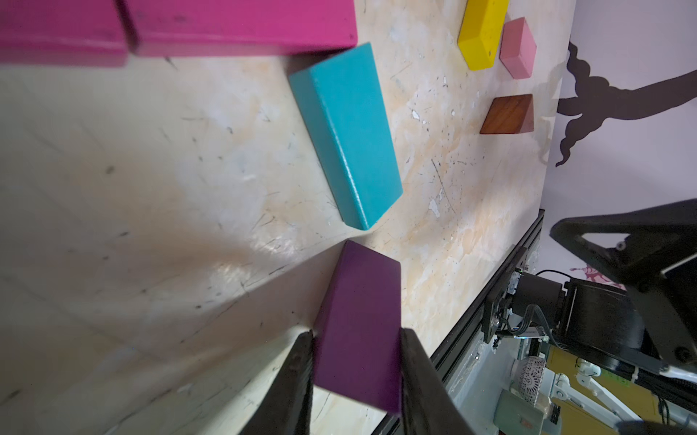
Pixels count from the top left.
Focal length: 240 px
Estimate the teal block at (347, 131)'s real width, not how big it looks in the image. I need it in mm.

31 mm or so.

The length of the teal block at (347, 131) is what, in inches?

Looks like 2.3 in.

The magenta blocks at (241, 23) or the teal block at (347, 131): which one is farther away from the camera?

The teal block, I'd say.

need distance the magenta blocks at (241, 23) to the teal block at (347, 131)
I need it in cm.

Roughly 4.0 cm.

